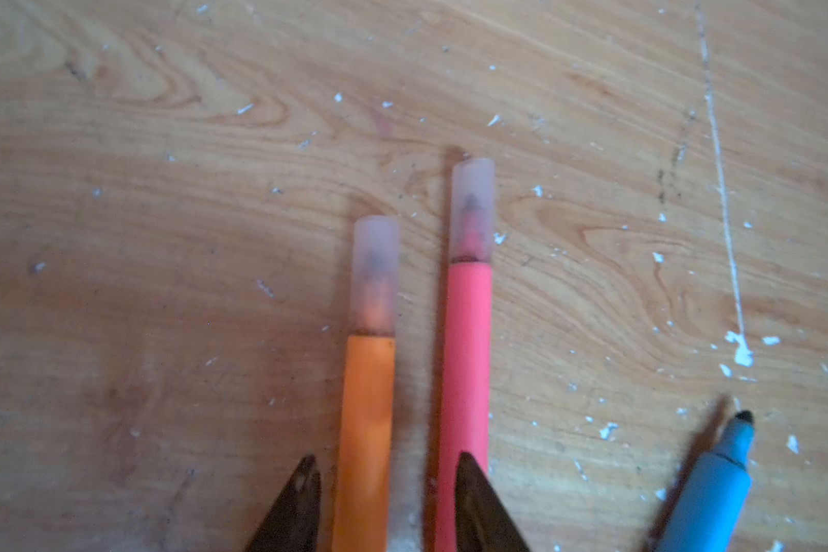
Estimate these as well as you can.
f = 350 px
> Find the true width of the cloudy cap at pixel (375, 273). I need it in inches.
0.6 inches.
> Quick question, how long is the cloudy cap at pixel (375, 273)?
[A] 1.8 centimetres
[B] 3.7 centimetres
B
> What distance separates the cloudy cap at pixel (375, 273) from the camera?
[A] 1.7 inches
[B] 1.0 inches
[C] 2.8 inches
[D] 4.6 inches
D
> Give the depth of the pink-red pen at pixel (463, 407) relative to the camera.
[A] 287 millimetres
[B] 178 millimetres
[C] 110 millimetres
C
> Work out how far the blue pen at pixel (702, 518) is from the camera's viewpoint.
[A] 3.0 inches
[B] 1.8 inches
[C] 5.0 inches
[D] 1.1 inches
C
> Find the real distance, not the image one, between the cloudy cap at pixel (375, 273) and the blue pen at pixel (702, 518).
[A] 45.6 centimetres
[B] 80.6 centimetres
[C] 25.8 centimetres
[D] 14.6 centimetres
D
